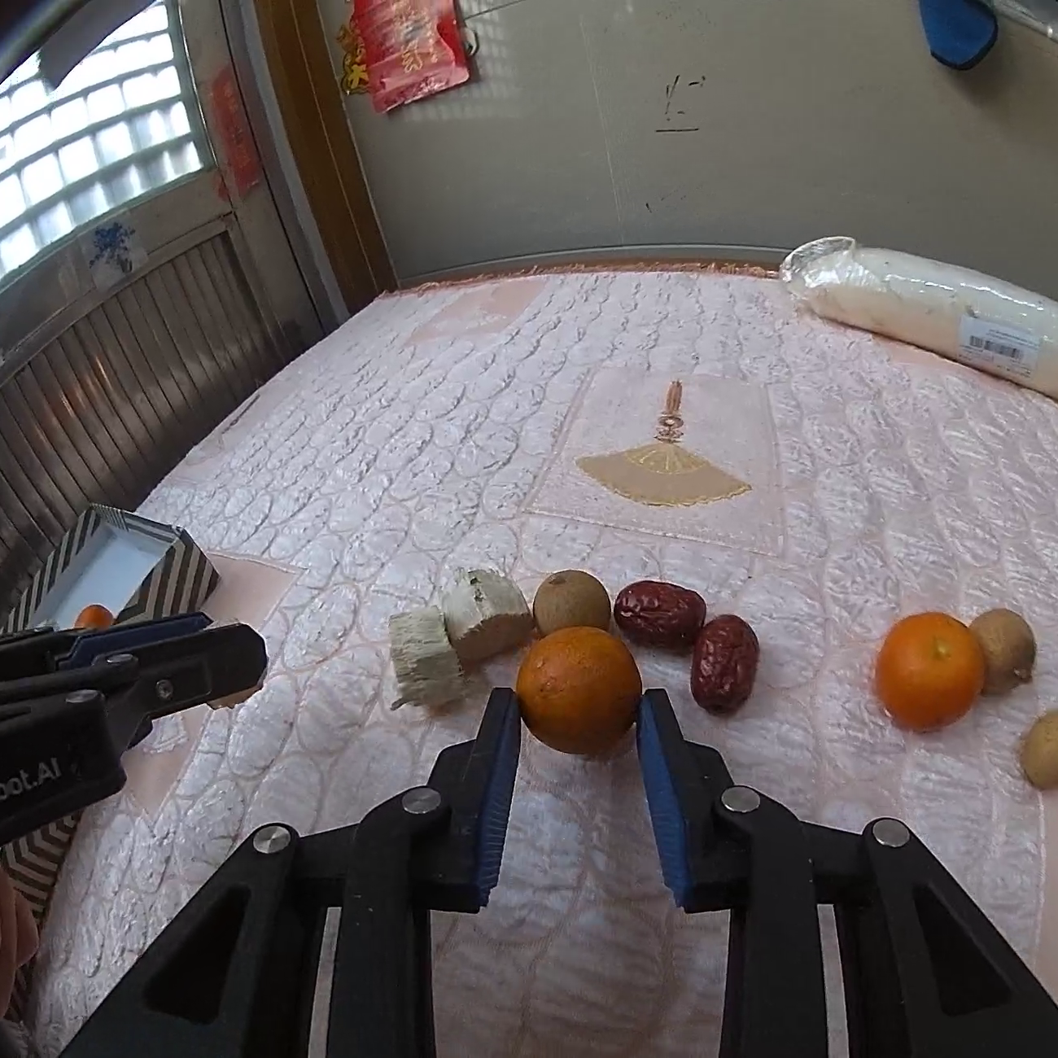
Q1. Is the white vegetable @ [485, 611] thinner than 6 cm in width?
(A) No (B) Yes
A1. B

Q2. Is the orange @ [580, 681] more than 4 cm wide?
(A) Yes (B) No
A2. B

